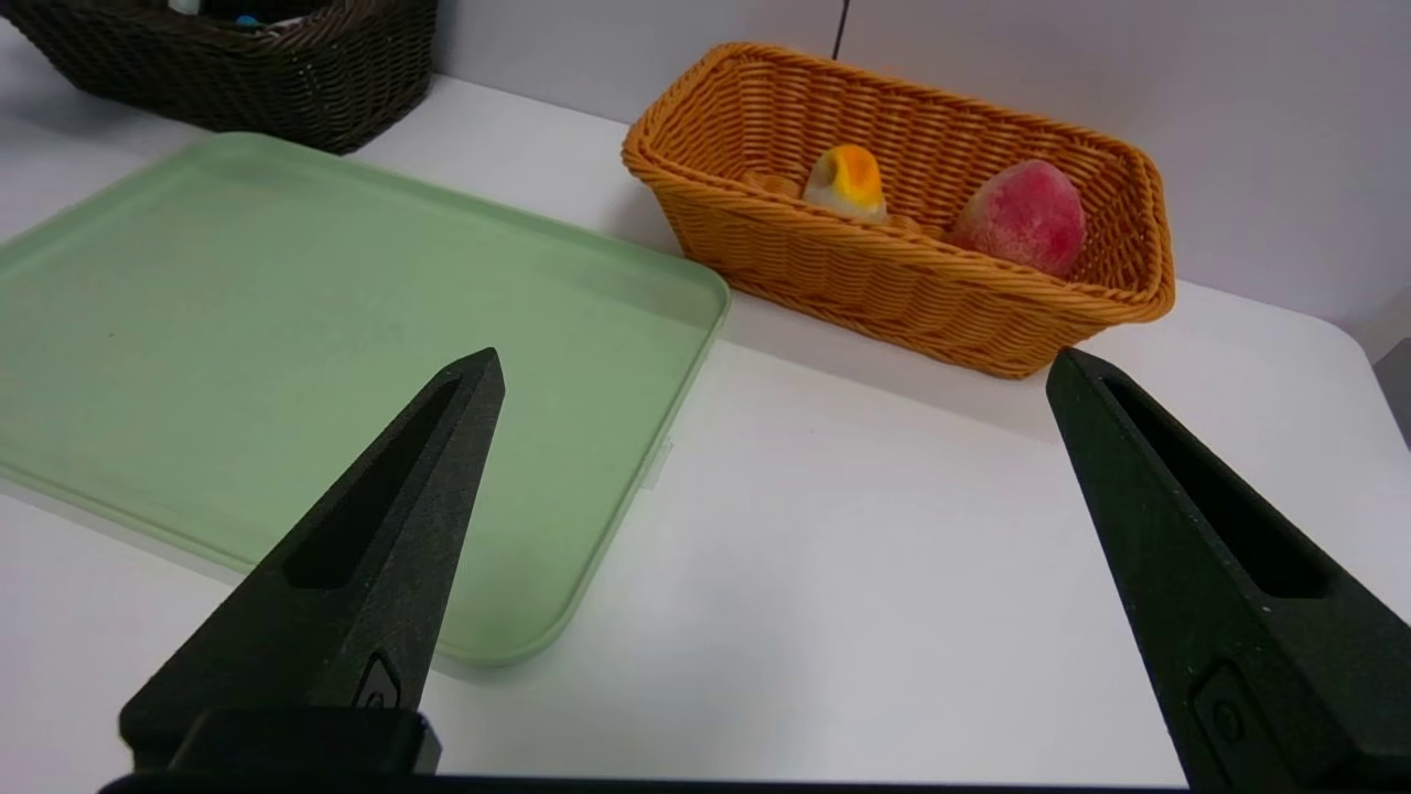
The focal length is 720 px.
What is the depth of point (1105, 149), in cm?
45.6
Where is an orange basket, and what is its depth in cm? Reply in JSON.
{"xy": [883, 275], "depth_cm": 37.8}
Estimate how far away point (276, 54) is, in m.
0.404
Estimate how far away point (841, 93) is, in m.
0.489
